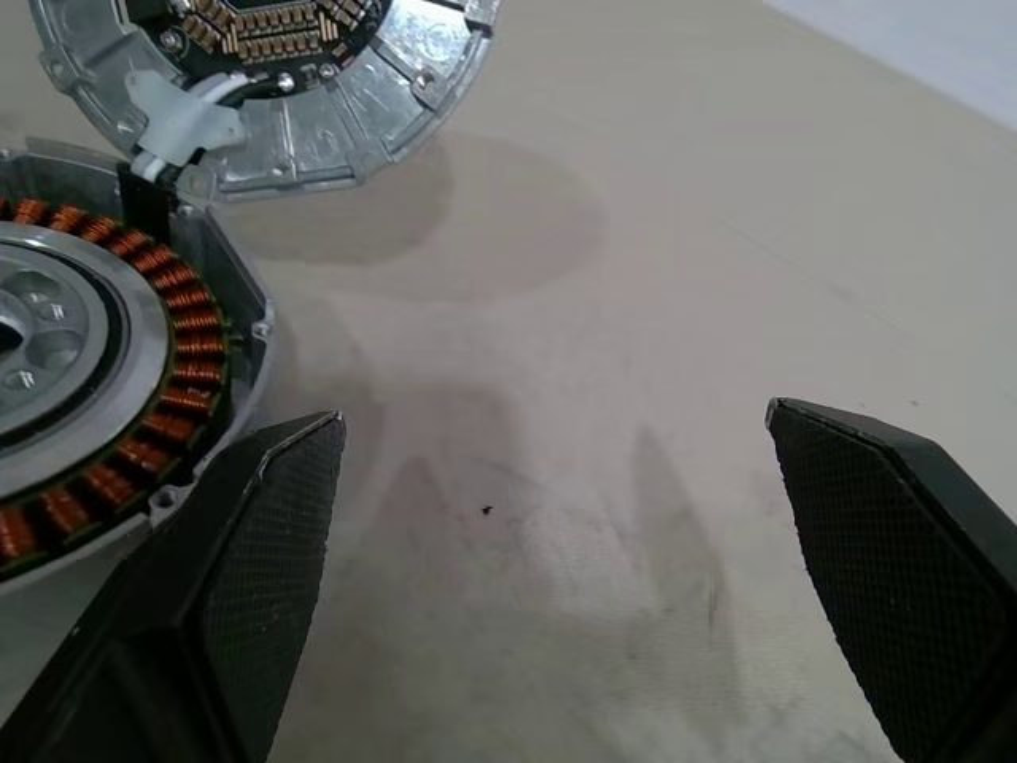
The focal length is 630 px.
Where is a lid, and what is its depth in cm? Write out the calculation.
Pixel: (234, 99)
Opposite edges: (75, 100), (460, 100)
Apparent span = 460 - 75 = 385 px
Physical span ~ 7.5 cm
Depth = focal length * physical span / apparent span = 630 * 7.5 / 385 = 12.3 cm
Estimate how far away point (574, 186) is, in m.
0.22
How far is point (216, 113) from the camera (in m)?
0.12
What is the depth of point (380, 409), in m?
0.14
